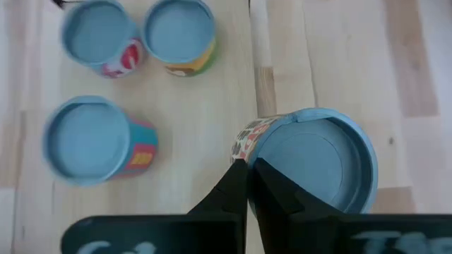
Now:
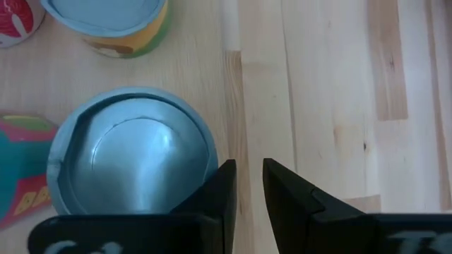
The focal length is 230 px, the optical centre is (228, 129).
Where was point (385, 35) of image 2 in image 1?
[407, 41]
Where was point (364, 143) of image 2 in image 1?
[391, 139]
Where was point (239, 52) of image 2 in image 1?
[271, 67]
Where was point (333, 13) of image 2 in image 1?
[353, 28]
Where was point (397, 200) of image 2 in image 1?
[431, 192]
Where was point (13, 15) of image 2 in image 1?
[130, 57]
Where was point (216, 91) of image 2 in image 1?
[250, 95]
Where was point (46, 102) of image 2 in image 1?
[142, 107]
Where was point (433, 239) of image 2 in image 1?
on the gripper
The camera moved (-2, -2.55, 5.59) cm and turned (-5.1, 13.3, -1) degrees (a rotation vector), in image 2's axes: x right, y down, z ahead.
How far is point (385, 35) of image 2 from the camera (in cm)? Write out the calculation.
Same point in image 1: (407, 41)
Lens distortion: small
Without the rotation = (407, 41) rotated by (5.1, -13.3, 1) degrees = (339, 33)
Parallax in x = 339 - 385 = -46 px
Pixels from centre = 339 - 228 = 111 px
Depth = (focal length * move right - pixels from centre * move ahead) / parallax = (230 * (-2) - 111 * 5.59) / (-46) = (-460 - 620.49) / (-46) = -1080.49 / (-46) = 23.5 cm
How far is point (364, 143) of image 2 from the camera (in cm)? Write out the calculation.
Same point in image 1: (391, 139)
Lens distortion: small
Without the rotation = (391, 139) rotated by (5.1, -13.3, 1) degrees = (321, 121)
Parallax in x = 321 - 364 = -43 px
Pixels from centre = 321 - 228 = 93 px
Depth = (focal length * move right - pixels from centre * move ahead) / parallax = (230 * (-2) - 93 * 5.59) / (-43) = (-460 - 519.87) / (-43) = -979.87 / (-43) = 22.8 cm
